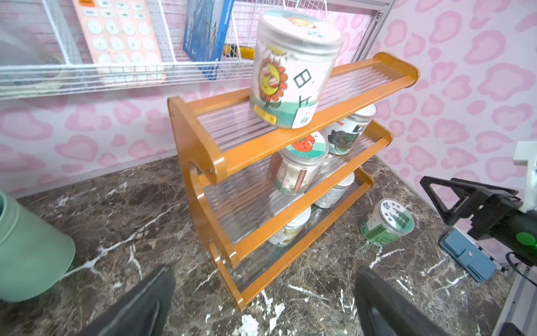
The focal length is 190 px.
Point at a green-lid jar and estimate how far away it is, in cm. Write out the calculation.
Location: (388, 223)
Opposite edges: (369, 241), (404, 207)
Span in the image = √((404 − 369)² + (241 − 207)²) = 49 px
Actual span ≈ 11.5 cm
Depth = focal length × actual span / span in the image = 190 × 11.5 / 49 = 44.6 cm
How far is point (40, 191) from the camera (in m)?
0.412
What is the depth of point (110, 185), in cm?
45.0
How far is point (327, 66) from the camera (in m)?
0.173
